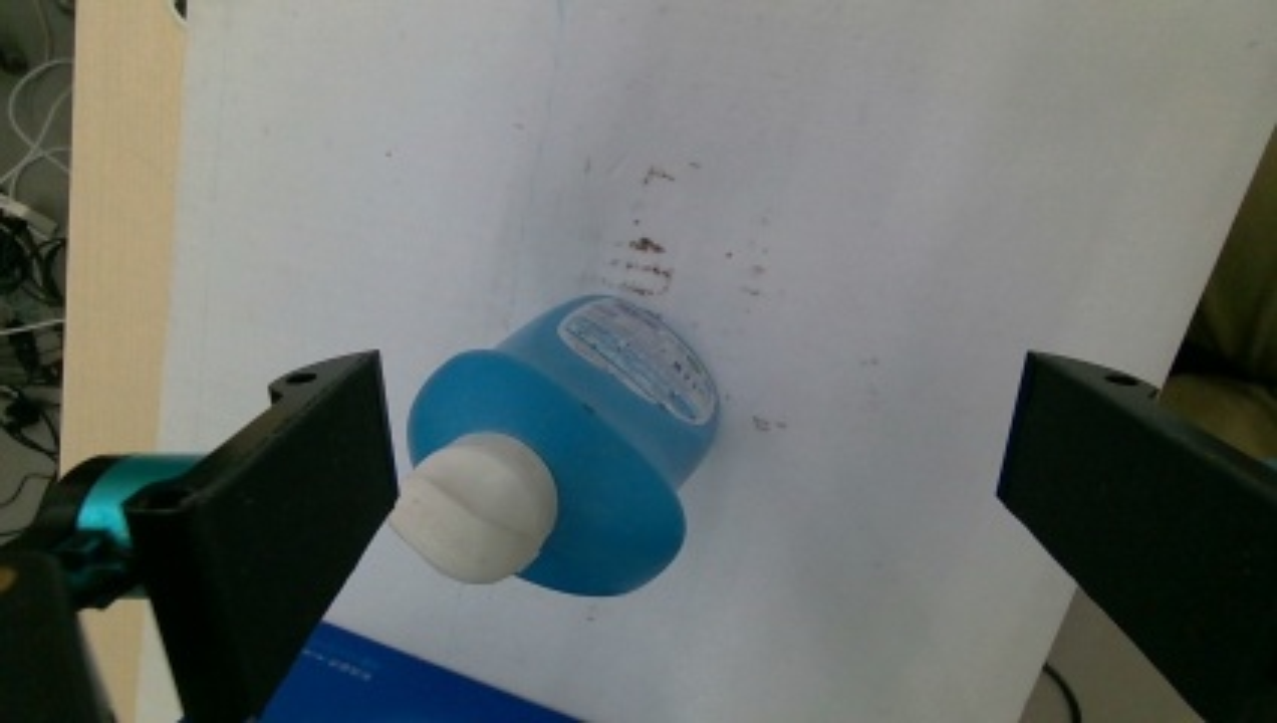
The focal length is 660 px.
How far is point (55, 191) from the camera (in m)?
1.234
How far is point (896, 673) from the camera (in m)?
0.331
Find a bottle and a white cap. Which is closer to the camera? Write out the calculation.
Bottle: at (564, 420), depth: about 16.4 cm
White cap: at (477, 507), depth: about 13.5 cm
Compare the depths: 13.5 < 16.4
Closer to the camera: white cap
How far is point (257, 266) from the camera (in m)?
0.358
